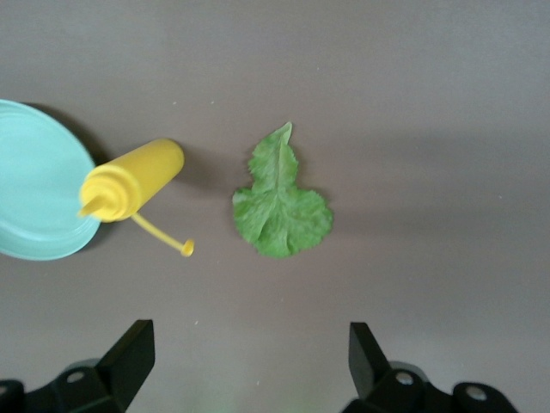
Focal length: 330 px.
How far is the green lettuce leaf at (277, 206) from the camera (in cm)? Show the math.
Physical size ≈ 14.2 cm
Edge pixels: (253, 152), (298, 251)
Size in pixels = √((298 − 253)² + (251 − 152)²) = 109 px
Depth = focal length × physical size / size in pixels = 330 × 14.2 / 109 = 43.0 cm
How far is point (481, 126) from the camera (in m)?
0.378
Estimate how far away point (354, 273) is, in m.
0.456
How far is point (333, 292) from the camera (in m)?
0.469
